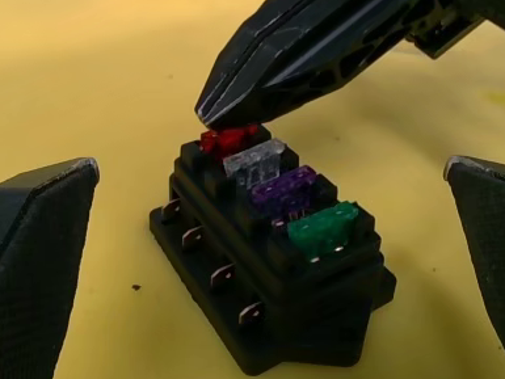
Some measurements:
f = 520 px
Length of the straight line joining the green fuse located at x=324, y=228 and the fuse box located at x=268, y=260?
About 1.7 cm

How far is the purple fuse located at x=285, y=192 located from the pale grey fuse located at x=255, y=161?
About 1.4 cm

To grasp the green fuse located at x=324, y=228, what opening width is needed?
About 1.1 cm

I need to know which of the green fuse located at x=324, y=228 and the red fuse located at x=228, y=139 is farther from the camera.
The red fuse

